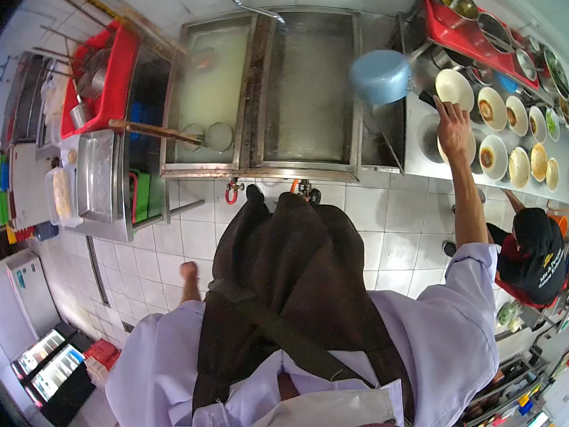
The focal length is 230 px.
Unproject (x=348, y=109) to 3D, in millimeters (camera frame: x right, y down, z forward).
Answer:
(203, -342, 676)

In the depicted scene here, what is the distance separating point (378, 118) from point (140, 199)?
3.416 feet

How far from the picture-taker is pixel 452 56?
0.426 meters

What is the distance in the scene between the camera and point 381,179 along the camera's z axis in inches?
53.82

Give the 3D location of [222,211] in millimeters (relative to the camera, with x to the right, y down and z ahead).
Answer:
(-442, -11, 1599)

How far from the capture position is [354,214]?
1429 mm

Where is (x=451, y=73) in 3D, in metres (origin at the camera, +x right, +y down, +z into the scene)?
(0.508, -0.439, 0.468)

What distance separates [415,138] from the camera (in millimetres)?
585

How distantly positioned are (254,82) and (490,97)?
0.822 m

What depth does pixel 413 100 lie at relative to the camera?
55.4cm

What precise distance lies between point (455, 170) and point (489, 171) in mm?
345

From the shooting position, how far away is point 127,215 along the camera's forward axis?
0.743 m

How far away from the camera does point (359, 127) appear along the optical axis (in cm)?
60.7

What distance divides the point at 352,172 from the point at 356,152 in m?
0.061

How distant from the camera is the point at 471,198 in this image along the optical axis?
0.369 meters

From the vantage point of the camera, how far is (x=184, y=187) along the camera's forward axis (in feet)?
4.970

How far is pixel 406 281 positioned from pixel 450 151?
1.389 m

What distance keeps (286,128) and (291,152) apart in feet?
0.269
